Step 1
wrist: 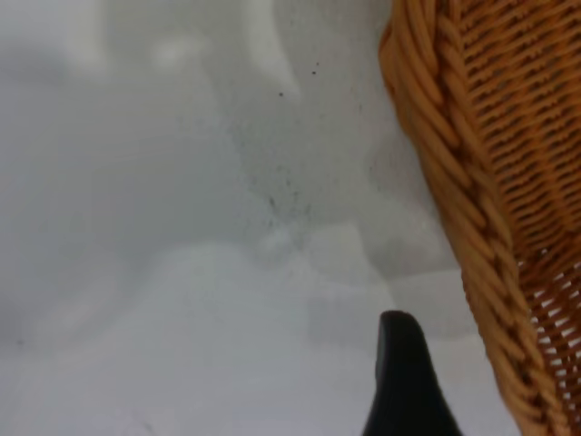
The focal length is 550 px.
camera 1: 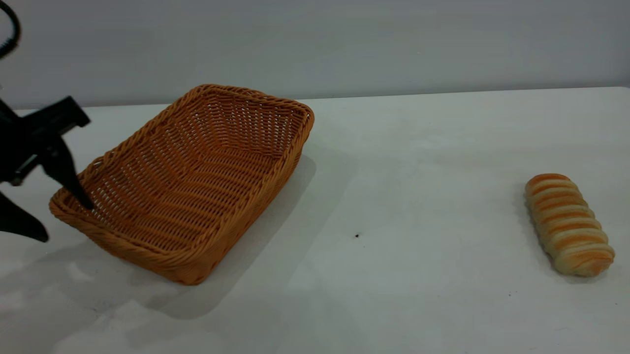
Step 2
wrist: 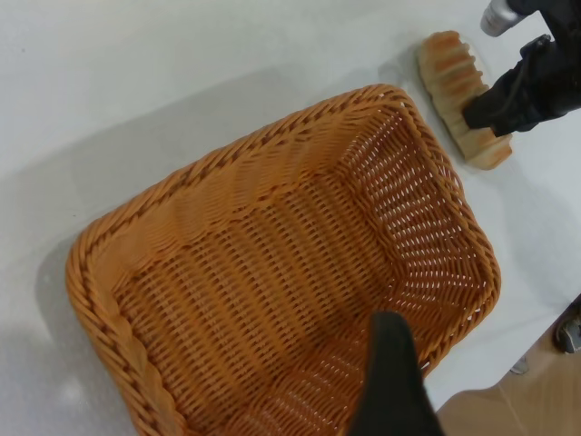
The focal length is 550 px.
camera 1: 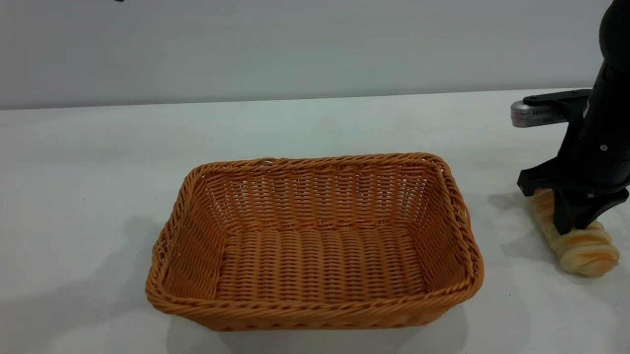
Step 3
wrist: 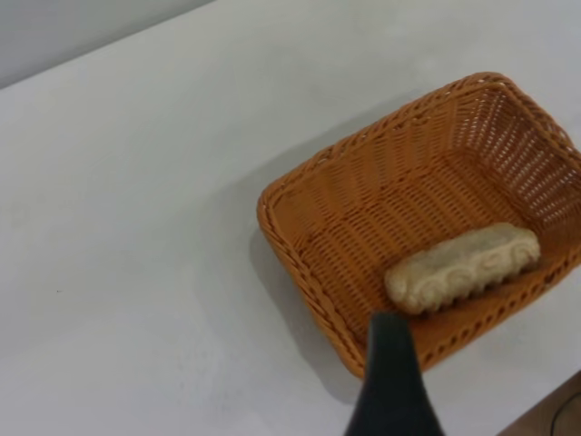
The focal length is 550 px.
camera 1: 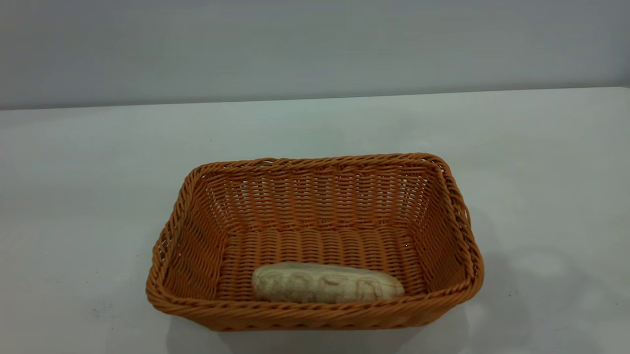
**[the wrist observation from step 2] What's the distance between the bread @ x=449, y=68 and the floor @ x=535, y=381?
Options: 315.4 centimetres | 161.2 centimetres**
161.2 centimetres

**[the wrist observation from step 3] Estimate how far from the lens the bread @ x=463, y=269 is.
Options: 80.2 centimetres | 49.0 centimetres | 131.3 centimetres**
49.0 centimetres

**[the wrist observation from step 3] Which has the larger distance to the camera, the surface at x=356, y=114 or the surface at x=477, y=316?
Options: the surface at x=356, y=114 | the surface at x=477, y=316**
the surface at x=356, y=114

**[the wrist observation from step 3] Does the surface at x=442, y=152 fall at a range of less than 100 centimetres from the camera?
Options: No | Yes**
Yes

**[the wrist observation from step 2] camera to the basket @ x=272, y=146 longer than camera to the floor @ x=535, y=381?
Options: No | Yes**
No

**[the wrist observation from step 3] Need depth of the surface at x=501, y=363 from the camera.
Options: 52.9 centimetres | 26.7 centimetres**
52.9 centimetres

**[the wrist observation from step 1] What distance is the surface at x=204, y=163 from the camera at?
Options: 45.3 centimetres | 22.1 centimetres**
22.1 centimetres

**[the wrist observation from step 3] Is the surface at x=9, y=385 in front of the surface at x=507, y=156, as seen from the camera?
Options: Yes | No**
Yes

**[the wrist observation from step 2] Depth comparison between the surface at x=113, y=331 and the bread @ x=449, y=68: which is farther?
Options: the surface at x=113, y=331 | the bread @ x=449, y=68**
the bread @ x=449, y=68

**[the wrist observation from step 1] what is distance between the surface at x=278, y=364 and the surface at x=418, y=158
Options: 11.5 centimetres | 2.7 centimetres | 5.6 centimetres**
11.5 centimetres

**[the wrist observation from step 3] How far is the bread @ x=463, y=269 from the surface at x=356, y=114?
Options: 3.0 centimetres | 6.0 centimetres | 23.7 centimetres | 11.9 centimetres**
23.7 centimetres

